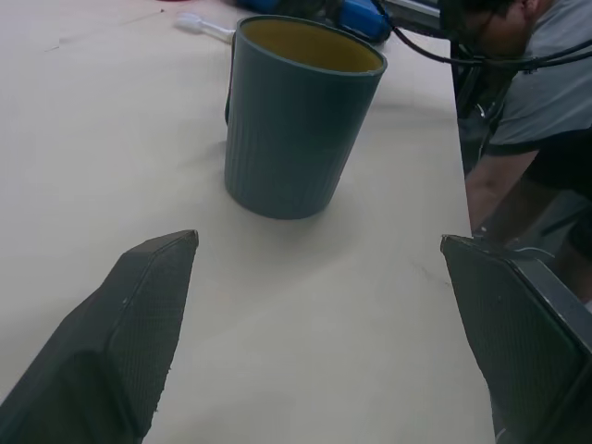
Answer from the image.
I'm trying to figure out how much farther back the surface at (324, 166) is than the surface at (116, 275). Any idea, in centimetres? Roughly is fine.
13 cm
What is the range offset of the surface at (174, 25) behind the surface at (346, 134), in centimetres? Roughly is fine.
24 cm
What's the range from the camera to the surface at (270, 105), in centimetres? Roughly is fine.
17 cm
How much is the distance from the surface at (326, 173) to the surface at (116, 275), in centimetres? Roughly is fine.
15 cm
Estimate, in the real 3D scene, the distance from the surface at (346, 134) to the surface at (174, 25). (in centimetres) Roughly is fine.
35 cm
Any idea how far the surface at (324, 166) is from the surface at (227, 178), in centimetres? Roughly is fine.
6 cm
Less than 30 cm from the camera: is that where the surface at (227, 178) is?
yes
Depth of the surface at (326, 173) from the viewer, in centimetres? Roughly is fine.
20 cm
